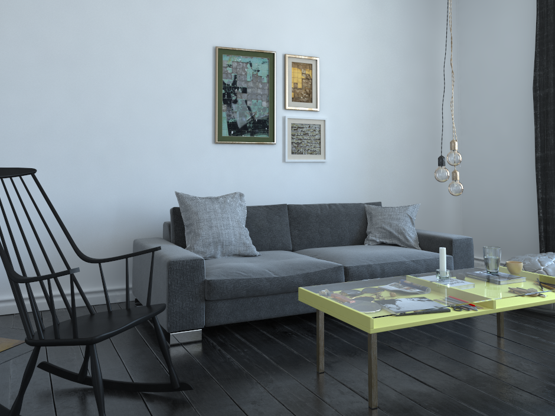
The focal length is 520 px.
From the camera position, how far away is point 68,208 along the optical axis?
12.5ft

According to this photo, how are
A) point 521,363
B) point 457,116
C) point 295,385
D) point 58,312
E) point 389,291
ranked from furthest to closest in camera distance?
1. point 389,291
2. point 457,116
3. point 58,312
4. point 521,363
5. point 295,385

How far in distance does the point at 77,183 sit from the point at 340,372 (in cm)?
234

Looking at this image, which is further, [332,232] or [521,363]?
[332,232]

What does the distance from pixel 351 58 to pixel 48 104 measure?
2706 mm

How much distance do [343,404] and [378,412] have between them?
0.49 ft

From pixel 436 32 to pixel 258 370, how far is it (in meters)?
4.08

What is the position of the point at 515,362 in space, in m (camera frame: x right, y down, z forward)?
(1.23, 0.79, 2.82)

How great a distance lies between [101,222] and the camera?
12.9 feet

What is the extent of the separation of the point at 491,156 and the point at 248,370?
3573mm

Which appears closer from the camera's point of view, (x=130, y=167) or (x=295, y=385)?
(x=295, y=385)

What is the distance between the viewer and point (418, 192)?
5.27 meters

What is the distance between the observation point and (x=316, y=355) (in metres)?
2.68

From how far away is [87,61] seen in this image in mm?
3788

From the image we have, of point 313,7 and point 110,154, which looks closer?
point 110,154

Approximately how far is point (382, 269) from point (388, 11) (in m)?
2.76

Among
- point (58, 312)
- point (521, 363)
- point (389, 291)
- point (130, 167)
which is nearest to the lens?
point (521, 363)

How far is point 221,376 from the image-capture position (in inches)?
103

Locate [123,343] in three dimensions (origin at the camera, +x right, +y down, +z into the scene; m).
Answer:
(-0.89, 0.77, 3.10)

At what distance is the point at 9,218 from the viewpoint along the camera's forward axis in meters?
3.65

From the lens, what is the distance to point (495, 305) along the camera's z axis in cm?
247

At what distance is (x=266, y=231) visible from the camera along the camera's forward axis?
4061mm

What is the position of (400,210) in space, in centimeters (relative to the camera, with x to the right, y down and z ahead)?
(101, 2, 434)
